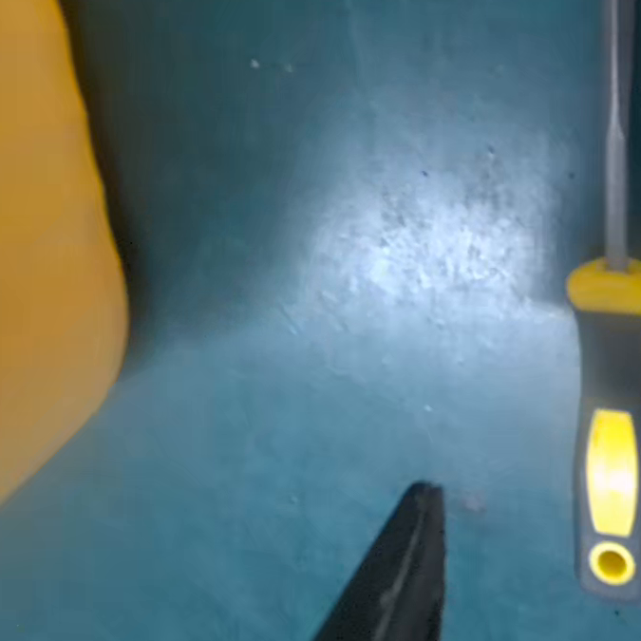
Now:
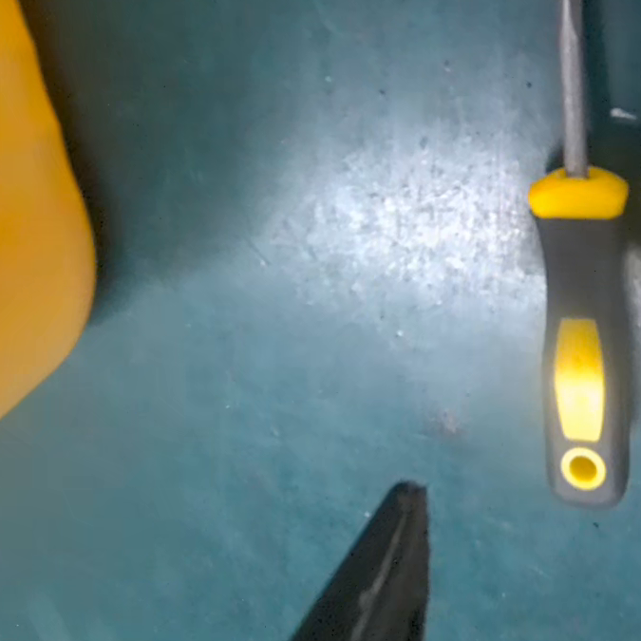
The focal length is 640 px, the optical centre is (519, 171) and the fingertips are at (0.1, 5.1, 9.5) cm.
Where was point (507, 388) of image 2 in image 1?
[534, 471]
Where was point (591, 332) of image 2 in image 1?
[625, 426]
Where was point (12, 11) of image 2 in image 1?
[67, 78]
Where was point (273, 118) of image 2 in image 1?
[315, 191]
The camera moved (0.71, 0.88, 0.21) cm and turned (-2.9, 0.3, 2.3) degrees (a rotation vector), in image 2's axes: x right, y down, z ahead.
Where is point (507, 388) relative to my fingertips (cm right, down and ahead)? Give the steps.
In image 1: (534, 471)
Lens distortion: small, but non-square pixels can throw off triangulation
Depth ≈ 13.7 cm
Right of the camera ≈ -0.3 cm
Down from the camera ≈ 4.3 cm
From the fingertips = (right, down, depth) - fingertips = (-0.3, 4.3, 13.7) - (0.1, 5.1, 9.5) = (-0.4, -0.8, 4.2) cm
Between the fingers? no
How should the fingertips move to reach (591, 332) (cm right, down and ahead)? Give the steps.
In image 1: (625, 426)
Lens distortion: small, but non-square pixels can throw off triangulation
Depth ≈ 11.2 cm
Right of the camera ≈ 1.3 cm
Down from the camera ≈ 2.6 cm
From the fingertips = (right, down, depth) - fingertips = (1.3, 2.6, 11.2) - (0.1, 5.1, 9.5) = (1.2, -2.5, 1.7) cm
Between the fingers? no
